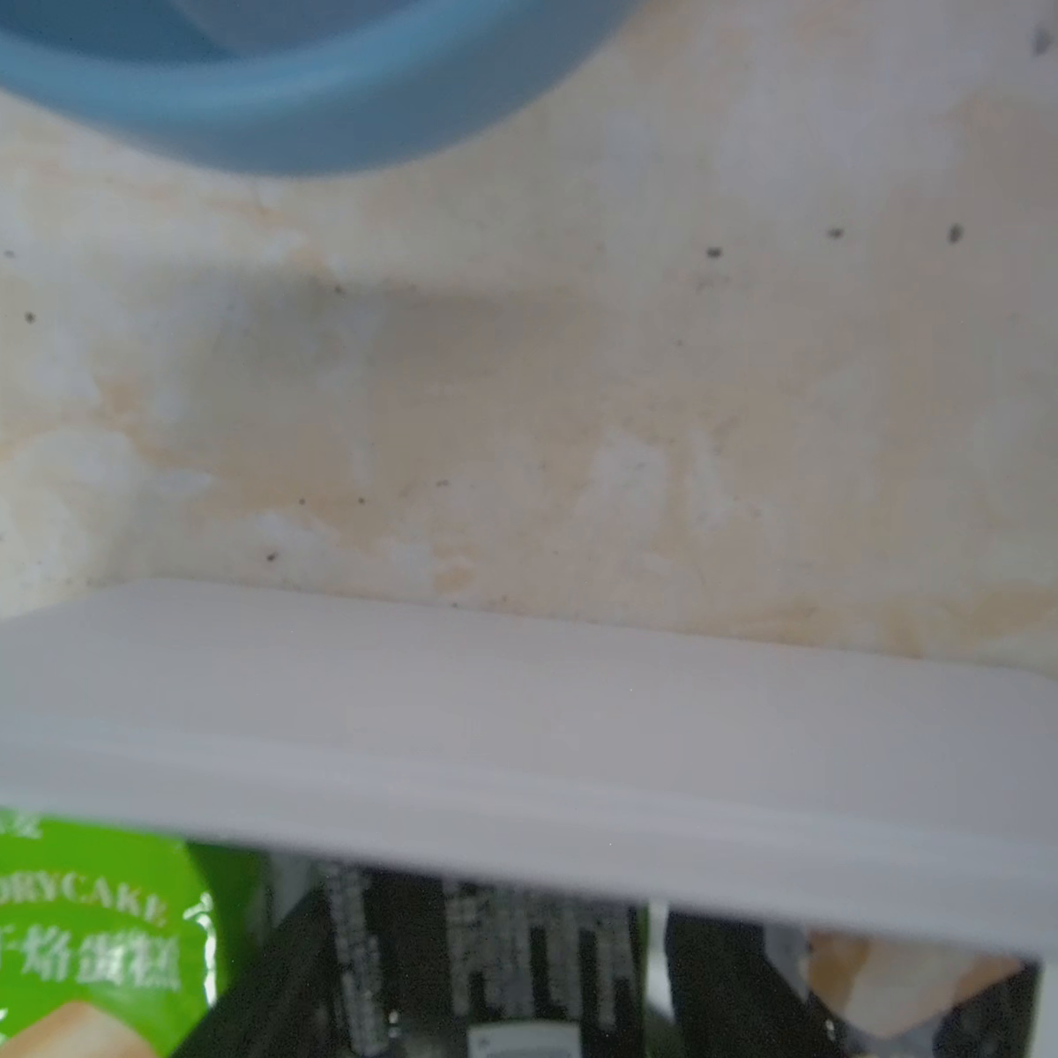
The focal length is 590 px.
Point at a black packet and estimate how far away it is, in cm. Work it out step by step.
Position in the image: (443, 986)
Edges: (337, 961), (639, 961)
Apparent span = 639 - 337 = 302 px
True span ~ 4.0 cm
Depth = focal length * true span / apparent span = 590 * 4.0 / 302 = 7.8 cm
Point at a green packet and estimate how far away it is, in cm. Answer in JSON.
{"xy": [96, 927], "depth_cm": 8.2}
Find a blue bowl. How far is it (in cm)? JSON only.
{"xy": [338, 85], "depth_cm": 5.1}
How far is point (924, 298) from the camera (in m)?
0.087
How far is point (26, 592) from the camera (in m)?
0.113
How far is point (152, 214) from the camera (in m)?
0.097
